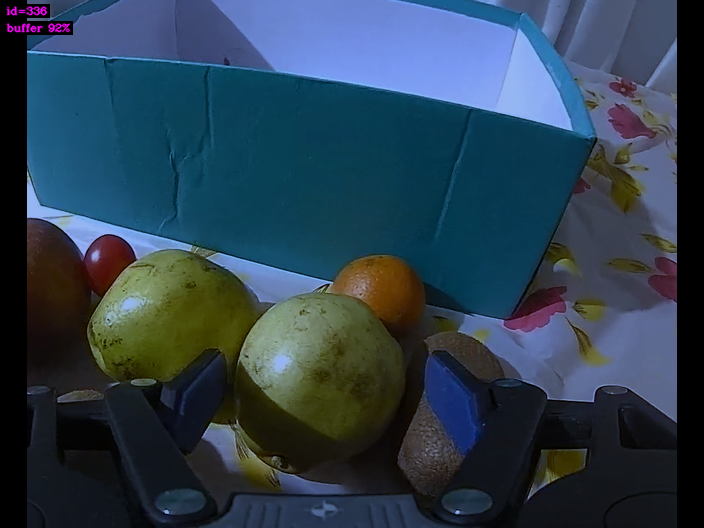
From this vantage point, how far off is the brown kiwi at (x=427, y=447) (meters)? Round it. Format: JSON {"answer_m": 0.15}
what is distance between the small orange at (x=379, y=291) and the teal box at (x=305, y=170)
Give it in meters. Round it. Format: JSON {"answer_m": 0.06}
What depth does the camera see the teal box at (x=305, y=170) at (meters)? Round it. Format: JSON {"answer_m": 0.20}
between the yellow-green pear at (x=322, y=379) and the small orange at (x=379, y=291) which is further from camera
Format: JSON {"answer": "small orange"}
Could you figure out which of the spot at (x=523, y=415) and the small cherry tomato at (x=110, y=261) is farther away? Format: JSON {"answer": "small cherry tomato at (x=110, y=261)"}
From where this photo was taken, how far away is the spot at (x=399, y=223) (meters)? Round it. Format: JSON {"answer_m": 0.21}
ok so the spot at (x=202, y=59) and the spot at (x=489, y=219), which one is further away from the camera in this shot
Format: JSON {"answer": "spot at (x=202, y=59)"}
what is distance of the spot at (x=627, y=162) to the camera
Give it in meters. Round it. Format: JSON {"answer_m": 0.40}
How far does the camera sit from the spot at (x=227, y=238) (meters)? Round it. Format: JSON {"answer_m": 0.24}
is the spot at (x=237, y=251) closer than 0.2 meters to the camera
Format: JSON {"answer": false}
